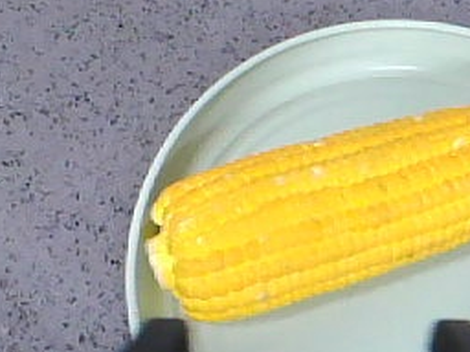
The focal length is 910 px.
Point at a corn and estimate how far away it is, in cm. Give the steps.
Pixel: (270, 230)
Edge pixels: (387, 124), (429, 255)
Apparent span = sqrt((429 - 387)^2 + (255 - 124)^2) = 138 px
Physical span: about 4.4 cm
Distance = focal length * physical span / apparent span = 910 * 4.4 / 138 = 29.0 cm
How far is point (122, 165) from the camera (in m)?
0.330
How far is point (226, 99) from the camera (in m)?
0.320
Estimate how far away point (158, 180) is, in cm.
30.0
